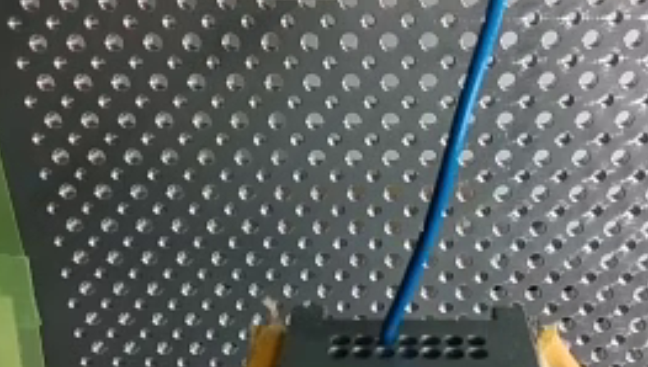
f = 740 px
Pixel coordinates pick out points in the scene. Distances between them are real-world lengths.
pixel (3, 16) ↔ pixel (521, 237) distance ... 292 mm
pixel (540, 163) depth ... 387 mm
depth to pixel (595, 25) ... 360 mm
